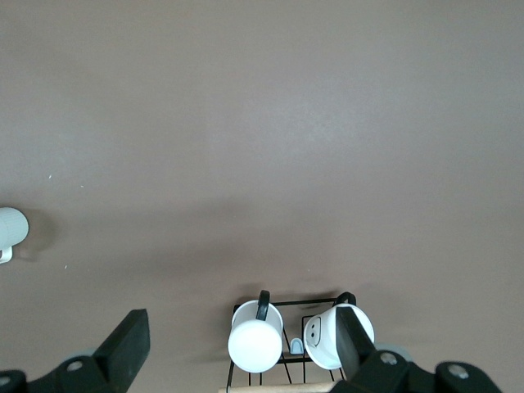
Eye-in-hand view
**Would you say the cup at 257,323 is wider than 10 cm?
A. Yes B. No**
B

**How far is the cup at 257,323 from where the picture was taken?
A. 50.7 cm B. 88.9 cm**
A

